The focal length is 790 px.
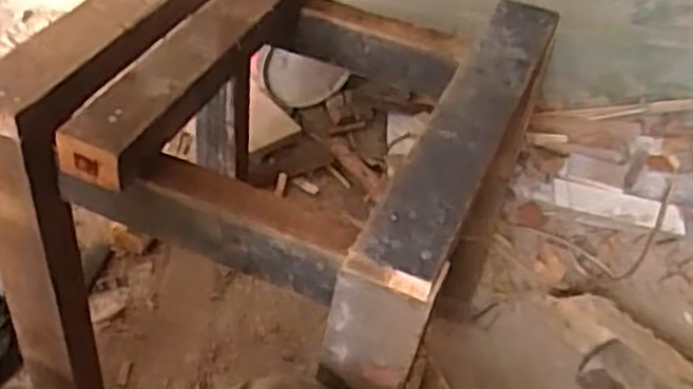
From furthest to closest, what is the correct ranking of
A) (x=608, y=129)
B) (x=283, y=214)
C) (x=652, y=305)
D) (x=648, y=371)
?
1. (x=608, y=129)
2. (x=652, y=305)
3. (x=648, y=371)
4. (x=283, y=214)

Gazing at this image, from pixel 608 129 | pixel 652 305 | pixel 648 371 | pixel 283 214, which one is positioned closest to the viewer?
pixel 283 214

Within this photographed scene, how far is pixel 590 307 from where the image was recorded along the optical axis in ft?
3.140

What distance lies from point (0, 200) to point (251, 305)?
39.3cm

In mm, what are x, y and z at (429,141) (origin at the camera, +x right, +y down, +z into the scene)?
(60, -38, 589)

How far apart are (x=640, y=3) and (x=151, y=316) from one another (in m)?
0.921

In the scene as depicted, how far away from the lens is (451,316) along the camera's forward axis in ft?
3.222

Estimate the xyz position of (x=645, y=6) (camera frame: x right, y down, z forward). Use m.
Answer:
(0.472, -0.299, 1.322)

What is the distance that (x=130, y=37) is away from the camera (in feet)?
2.103

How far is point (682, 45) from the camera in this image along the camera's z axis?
132.6cm

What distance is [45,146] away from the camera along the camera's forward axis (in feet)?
1.848

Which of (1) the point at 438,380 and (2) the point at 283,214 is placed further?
(1) the point at 438,380

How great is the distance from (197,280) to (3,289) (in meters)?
0.285

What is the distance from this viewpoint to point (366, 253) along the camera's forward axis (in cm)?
50.5

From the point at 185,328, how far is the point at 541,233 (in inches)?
19.64

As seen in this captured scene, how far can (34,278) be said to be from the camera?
674 mm

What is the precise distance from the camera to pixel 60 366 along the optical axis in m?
0.770

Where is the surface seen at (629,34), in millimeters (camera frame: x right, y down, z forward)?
(446, -255, 1316)

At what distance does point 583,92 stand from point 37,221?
3.056 ft

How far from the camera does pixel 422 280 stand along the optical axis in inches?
19.41

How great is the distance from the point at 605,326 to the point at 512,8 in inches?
16.00

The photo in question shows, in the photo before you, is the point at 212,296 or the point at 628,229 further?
the point at 628,229

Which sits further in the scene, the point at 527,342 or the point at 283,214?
the point at 527,342
